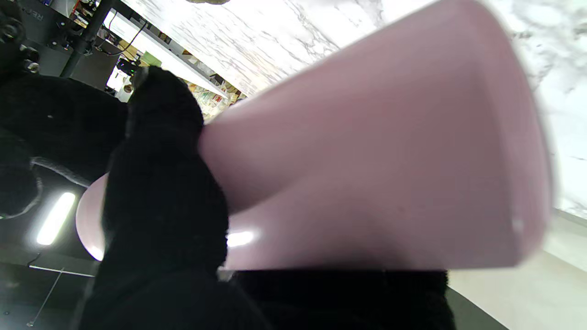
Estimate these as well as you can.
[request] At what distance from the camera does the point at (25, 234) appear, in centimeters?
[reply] 282.2
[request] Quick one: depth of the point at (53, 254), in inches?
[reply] 116.6
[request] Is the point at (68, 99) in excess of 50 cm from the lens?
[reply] No.
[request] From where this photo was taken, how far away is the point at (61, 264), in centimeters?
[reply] 298.8
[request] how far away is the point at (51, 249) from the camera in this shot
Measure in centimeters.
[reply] 295.8
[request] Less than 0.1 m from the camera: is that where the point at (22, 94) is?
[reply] No.
